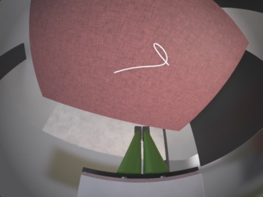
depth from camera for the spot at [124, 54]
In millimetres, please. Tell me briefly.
The estimated depth of the spot at [124, 54] from the camera is 286 mm.

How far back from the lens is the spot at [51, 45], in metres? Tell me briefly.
Relative to the camera, the spot at [51, 45] sits at a depth of 0.255 m.

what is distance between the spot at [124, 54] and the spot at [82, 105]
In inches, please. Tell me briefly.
The spot at [124, 54] and the spot at [82, 105] are 12.8 in apart.

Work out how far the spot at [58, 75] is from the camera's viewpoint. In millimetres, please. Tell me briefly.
Relative to the camera, the spot at [58, 75] sits at a depth of 346 mm.

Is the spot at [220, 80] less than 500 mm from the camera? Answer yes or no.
Yes.

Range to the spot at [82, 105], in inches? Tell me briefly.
From the lens, the spot at [82, 105] is about 18.1 in away.

